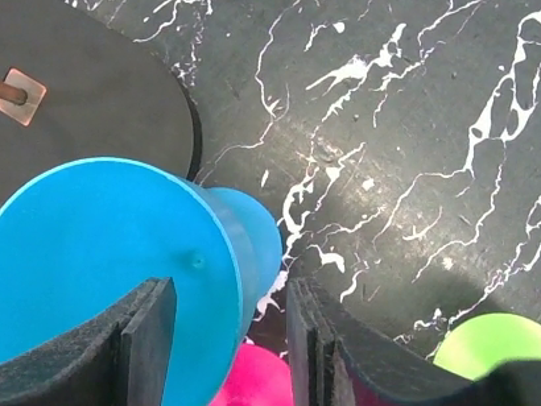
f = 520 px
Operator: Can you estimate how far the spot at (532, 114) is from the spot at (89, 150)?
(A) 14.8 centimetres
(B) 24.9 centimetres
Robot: B
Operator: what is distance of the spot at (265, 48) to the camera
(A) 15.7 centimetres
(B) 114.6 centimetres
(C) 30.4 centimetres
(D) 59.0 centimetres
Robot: C
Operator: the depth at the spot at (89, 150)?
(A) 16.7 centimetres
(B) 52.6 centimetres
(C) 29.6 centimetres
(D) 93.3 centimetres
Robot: C
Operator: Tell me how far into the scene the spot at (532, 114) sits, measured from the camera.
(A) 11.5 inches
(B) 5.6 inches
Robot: A
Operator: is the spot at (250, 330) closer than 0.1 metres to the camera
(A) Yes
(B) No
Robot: B
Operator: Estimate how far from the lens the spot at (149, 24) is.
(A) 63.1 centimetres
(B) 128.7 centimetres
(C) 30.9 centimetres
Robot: C
